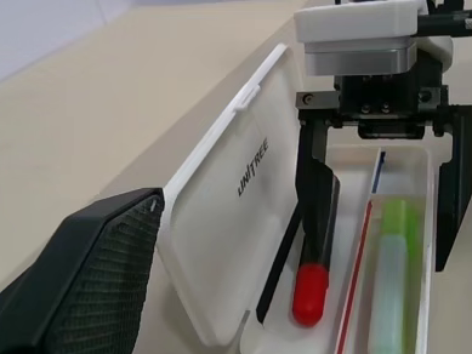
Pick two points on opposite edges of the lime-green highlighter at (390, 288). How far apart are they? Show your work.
True size ≈ 1.6 cm
Edges: (374, 288), (405, 289)
Size in the image = sqrt((405 - 374)^2 + (289 - 288)^2) = 31 px
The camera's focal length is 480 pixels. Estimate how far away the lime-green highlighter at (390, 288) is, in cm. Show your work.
Depth = focal length * true size / size in the image = 480 * 1.6 / 31 = 24.8 cm
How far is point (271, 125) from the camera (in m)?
0.28
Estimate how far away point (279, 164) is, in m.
0.29
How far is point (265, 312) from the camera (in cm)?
25.2
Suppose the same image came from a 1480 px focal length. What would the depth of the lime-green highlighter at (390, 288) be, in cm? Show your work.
Depth = focal length * true size / size in the image = 1480 * 1.6 / 31 = 76.4 cm
